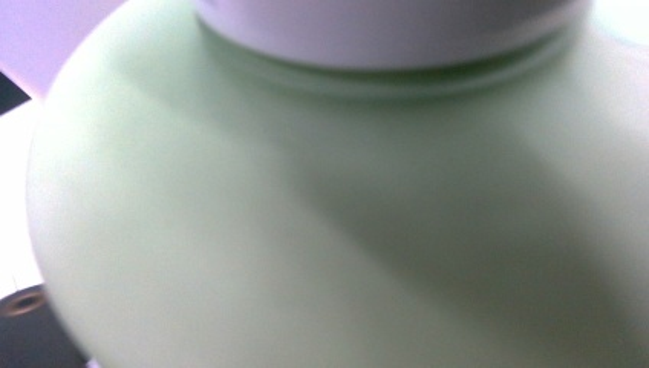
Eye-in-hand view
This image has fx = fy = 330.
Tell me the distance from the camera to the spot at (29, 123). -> roughly 31.5 centimetres
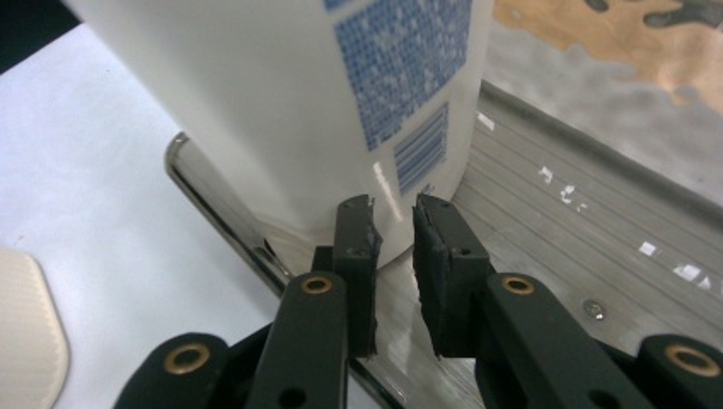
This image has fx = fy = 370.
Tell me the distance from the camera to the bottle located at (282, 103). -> roughly 7.1 centimetres
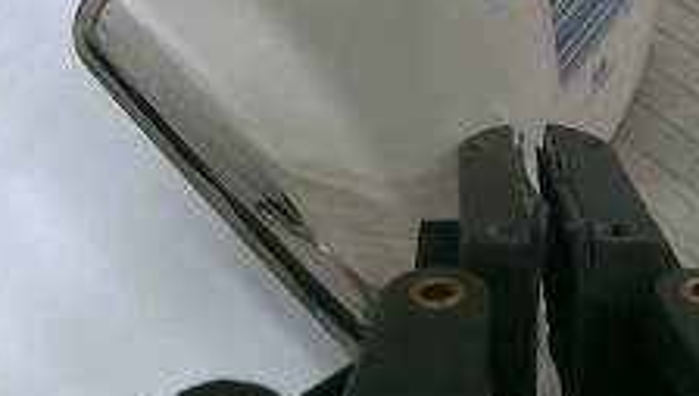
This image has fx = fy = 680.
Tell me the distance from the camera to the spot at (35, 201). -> roughly 20.4 centimetres
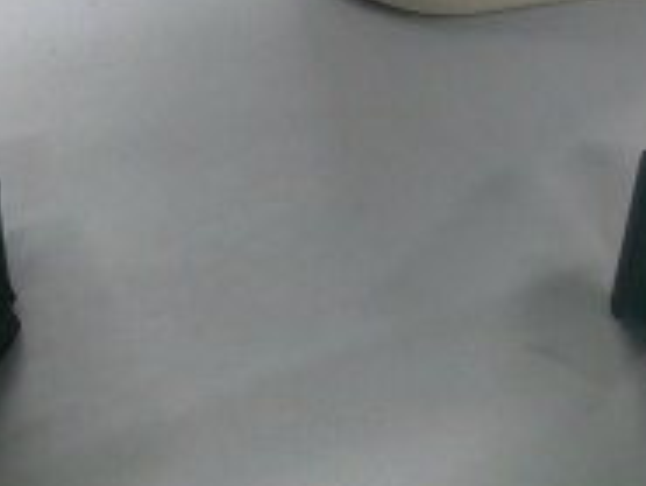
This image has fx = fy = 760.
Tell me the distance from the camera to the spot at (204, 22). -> roughly 11.9 centimetres
